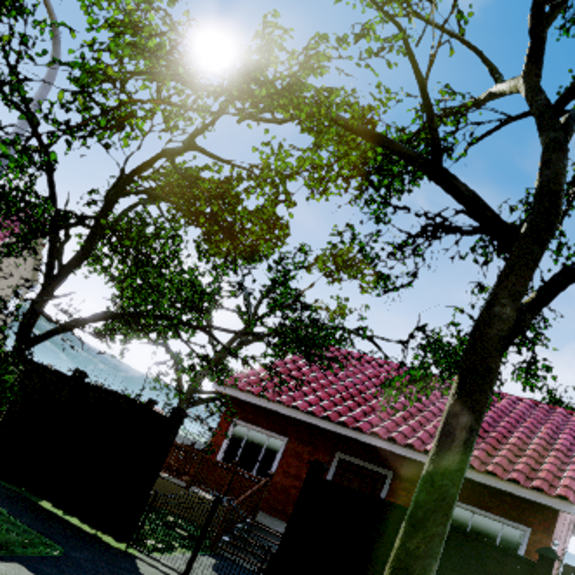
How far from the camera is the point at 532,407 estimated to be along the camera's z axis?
1687 cm

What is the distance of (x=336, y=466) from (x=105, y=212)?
9.19m

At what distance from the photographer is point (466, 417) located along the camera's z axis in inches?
225

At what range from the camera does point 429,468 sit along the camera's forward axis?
5.62m

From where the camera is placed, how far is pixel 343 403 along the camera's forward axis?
15.9 m

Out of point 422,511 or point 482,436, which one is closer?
point 422,511

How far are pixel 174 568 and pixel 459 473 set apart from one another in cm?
622

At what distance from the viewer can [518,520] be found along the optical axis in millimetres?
11883

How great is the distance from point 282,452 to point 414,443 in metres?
4.12

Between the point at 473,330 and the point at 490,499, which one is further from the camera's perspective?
the point at 490,499

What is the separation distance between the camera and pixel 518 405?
1668 centimetres

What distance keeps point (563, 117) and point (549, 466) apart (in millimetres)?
8312

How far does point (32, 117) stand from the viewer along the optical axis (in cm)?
791

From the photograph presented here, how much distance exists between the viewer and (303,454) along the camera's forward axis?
15324 millimetres

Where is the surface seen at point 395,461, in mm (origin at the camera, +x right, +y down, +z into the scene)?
(2893, 4614, 13957)

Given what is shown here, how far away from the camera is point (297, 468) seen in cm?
1521

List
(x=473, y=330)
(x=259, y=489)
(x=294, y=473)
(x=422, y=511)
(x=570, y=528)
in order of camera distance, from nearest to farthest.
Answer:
(x=422, y=511) → (x=473, y=330) → (x=259, y=489) → (x=294, y=473) → (x=570, y=528)

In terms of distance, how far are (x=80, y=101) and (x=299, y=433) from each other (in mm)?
10531

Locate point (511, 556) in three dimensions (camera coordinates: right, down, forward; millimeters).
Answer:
(3133, 3767, 7011)

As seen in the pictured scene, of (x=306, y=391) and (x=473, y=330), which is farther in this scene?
(x=306, y=391)

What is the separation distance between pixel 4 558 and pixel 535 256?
8.13 m

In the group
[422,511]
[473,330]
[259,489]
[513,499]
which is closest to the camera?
[422,511]

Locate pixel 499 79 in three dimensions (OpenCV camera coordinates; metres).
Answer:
(4.21, -4.01, 10.79)
